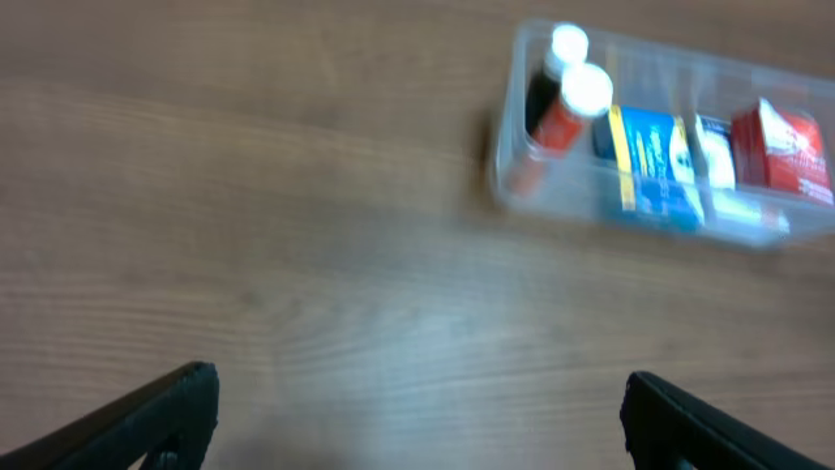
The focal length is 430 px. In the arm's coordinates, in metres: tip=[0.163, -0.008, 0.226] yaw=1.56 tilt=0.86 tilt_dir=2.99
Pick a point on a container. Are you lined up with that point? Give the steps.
Container: pixel (673, 80)
Going straight down, the gripper lands at: (365, 403)
Offset right in the picture: about 0.260 m
Offset up in the picture: about 0.276 m
Picture right, in the arm's axes = (cos(yaw), sin(yaw)) = (cos(1.56), sin(1.56)) = (0.011, 1.000)
Picture up, in the arm's axes = (-sin(yaw), cos(yaw)) = (-1.000, 0.011)
Move = offset right * picture right + offset up * picture up = 0.260 * (0.011, 1.000) + 0.276 * (-1.000, 0.011) = (-0.273, 0.263) m
New position = tip + move = (0.163, -0.008) + (-0.273, 0.263) = (-0.110, 0.255) m
Length of the move = sqrt((-0.273)^2 + 0.263^2) = 0.379 m
Lined up (within 0.02 m)? 0.379 >= 0.02, so no
